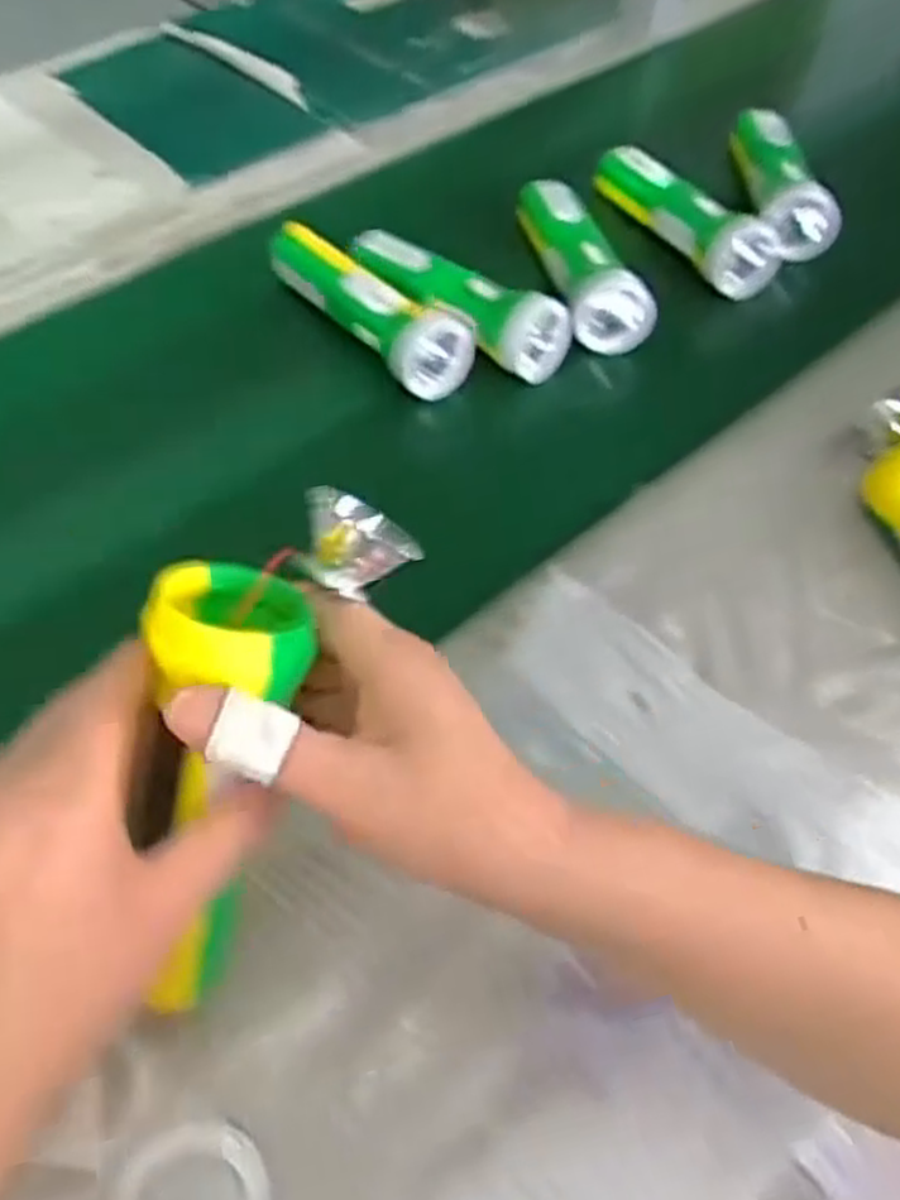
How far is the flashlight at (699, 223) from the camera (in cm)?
73.3
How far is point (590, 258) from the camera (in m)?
0.674
